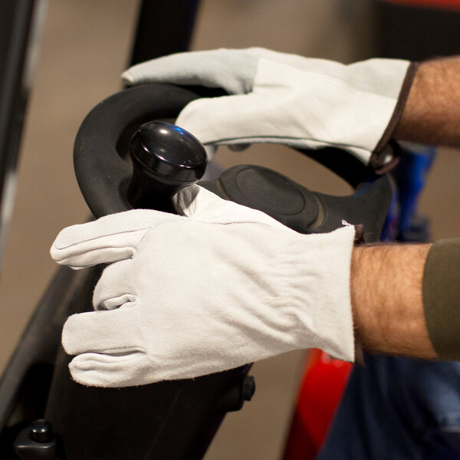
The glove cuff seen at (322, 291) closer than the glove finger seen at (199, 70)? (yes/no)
yes
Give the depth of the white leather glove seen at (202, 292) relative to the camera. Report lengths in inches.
24.5 inches
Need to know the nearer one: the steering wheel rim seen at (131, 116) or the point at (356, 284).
the point at (356, 284)
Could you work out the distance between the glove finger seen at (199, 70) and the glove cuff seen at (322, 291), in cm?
25.9 centimetres
